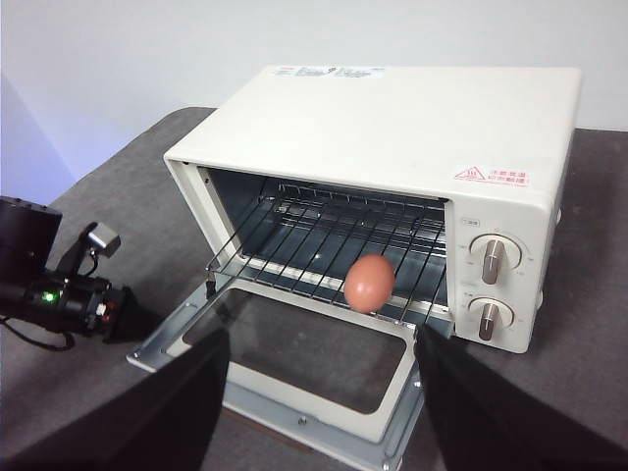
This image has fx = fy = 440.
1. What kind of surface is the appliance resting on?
A dark grey, flat surface
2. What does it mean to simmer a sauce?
Cook it gently just below boiling
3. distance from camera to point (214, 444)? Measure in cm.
42.6 cm
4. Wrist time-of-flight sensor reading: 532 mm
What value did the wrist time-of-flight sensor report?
532 mm
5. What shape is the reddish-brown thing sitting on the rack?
It is a smooth oval, like an egg.
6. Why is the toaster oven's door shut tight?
The door isn't shut; it is folded down open.
